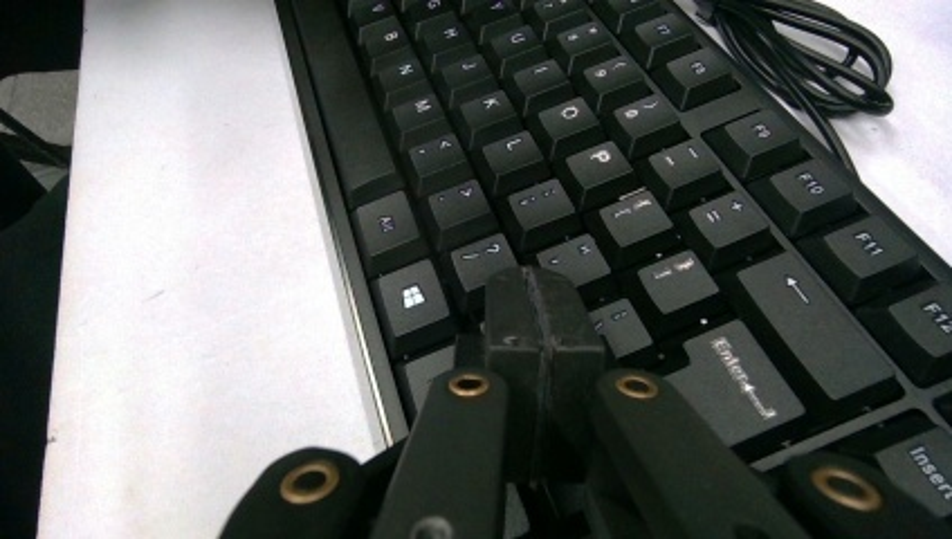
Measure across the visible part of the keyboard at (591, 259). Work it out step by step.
True span ≈ 14.0 cm
Opposite edges: (342, 259), (941, 259)
Span in pixels = 941 − 342 = 599 px
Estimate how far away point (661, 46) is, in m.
0.146
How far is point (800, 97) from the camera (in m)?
0.150
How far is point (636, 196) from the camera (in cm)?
12.2
